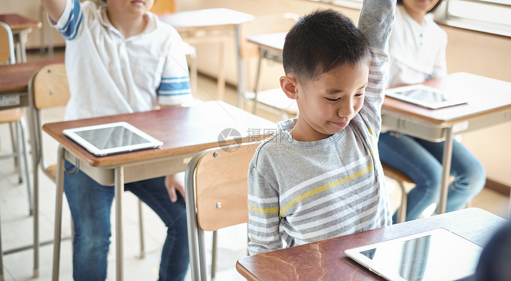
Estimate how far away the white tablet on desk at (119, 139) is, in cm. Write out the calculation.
Endpoints: (63, 131), (162, 144)
True span ≈ 27.5 cm
Span in the image = √((162 − 63)² + (144 − 131)²) = 100 px
Focal length ≈ 540 px
Depth = focal length × true span ÷ span in the image = 540 × 27.5 ÷ 100 = 148.5 cm
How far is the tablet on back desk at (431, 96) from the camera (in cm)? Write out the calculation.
Endpoints: (385, 94), (467, 102)
True span ≈ 29.4 cm
Span in the image = √((467 − 385)² + (102 − 94)²) = 82 px
Depth = focal length × true span ÷ span in the image = 540 × 29.4 ÷ 82 = 193.6 cm
